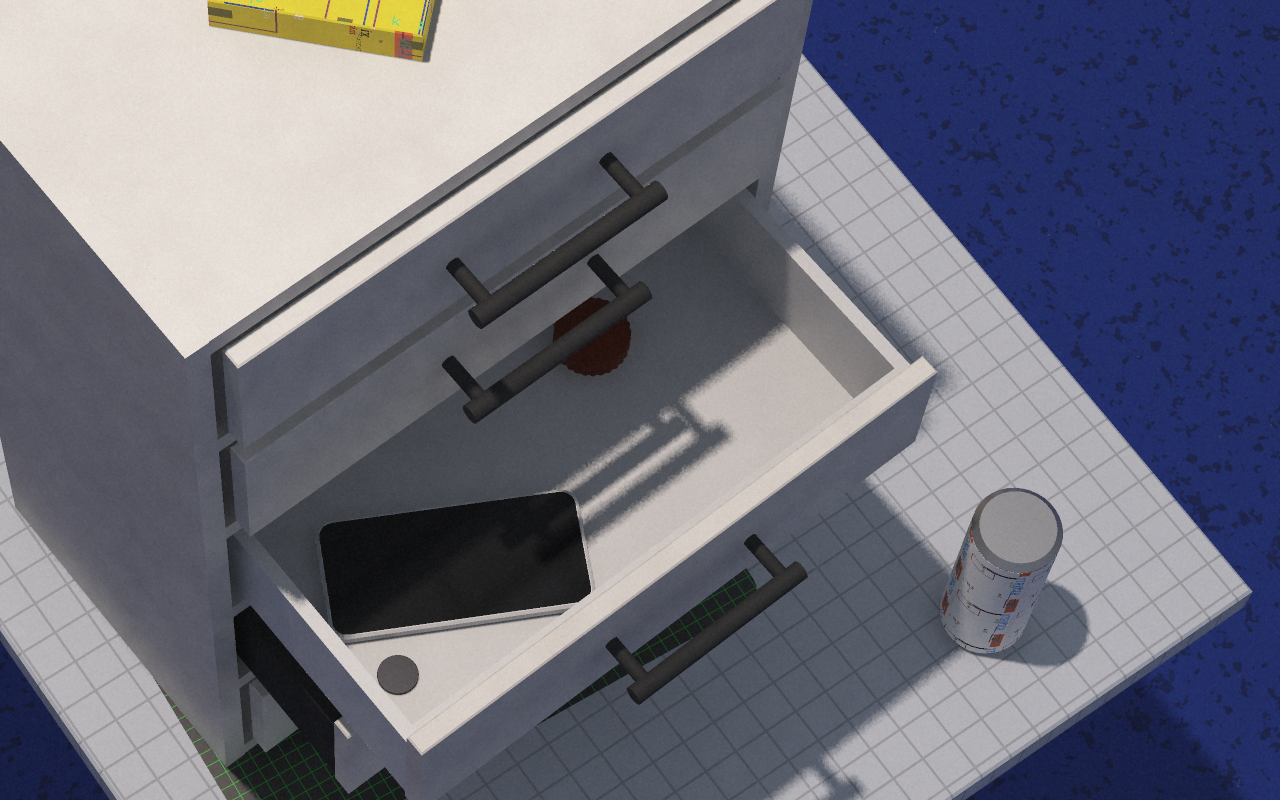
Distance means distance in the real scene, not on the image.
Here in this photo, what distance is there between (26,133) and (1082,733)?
1373mm

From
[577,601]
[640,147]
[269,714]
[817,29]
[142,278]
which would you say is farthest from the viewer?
[817,29]

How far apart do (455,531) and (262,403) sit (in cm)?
25.7

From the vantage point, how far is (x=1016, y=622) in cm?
211.5

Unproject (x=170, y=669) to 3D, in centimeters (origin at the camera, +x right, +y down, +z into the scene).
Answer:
(-27.0, 15.5, 205.7)

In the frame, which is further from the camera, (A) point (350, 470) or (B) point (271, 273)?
(A) point (350, 470)

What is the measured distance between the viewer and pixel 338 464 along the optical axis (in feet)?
5.919

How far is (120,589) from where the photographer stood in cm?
203.8

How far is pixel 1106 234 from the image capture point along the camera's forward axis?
3.003 meters

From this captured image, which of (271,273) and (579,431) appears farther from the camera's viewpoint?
(579,431)

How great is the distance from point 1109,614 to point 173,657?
1.865 feet

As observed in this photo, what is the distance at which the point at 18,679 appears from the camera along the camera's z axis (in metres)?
2.766

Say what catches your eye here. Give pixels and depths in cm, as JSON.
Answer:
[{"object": "phone", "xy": [453, 565], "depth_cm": 190.2}, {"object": "coin", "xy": [397, 674], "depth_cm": 188.0}]

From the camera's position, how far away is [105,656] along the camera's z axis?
211.7 cm

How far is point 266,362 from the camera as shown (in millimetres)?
1641

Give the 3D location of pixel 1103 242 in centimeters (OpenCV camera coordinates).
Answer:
(38.8, -13.2, 300.0)

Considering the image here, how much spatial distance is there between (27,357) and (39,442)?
0.115m

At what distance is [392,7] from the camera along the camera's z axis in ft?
5.467
